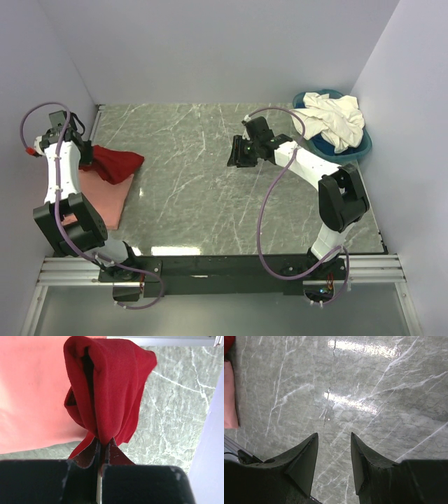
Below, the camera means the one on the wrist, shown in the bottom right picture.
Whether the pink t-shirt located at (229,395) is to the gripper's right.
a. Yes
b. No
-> b
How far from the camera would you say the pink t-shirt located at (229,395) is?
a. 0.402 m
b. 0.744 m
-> a
